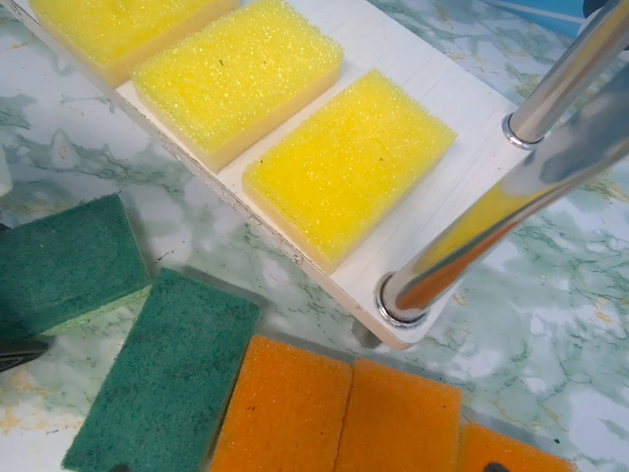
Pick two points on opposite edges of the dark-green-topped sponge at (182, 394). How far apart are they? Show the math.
True size ≈ 6.9 cm
Edge pixels: (112, 366), (224, 411)
Apparent size = sqrt((224 - 112)^2 + (411 - 366)^2) = 121 px
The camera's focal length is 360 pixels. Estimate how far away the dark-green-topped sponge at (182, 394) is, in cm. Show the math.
Depth = focal length * true size / apparent size = 360 * 6.9 / 121 = 20.5 cm
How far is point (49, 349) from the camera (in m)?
0.224
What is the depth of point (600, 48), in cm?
19.3
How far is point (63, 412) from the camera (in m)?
0.213
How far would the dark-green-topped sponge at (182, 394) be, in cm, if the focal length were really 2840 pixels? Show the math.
Depth = focal length * true size / apparent size = 2840 * 6.9 / 121 = 162.0 cm
